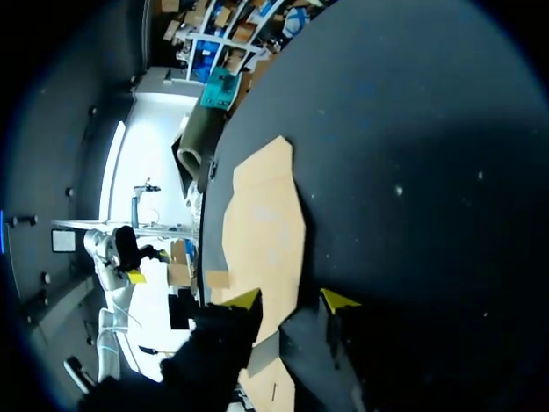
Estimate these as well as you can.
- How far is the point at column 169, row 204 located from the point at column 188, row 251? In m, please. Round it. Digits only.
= 1.5
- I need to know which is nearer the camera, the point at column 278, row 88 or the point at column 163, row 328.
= point at column 278, row 88
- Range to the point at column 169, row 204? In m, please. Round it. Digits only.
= 2.8
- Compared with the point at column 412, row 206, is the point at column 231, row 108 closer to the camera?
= no
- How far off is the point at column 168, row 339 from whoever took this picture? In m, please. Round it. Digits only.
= 2.3
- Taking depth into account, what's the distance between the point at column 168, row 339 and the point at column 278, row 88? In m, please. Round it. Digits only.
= 3.8
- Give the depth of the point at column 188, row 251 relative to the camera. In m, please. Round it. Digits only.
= 1.7
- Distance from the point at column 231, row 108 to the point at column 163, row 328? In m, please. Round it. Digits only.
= 3.5
